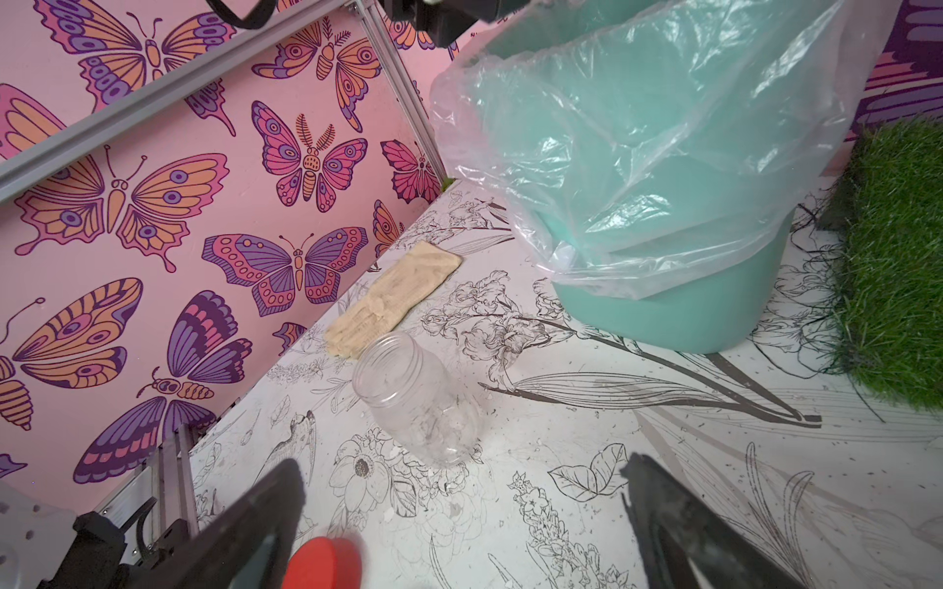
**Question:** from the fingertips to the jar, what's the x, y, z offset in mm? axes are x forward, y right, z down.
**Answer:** (178, -33, 41)

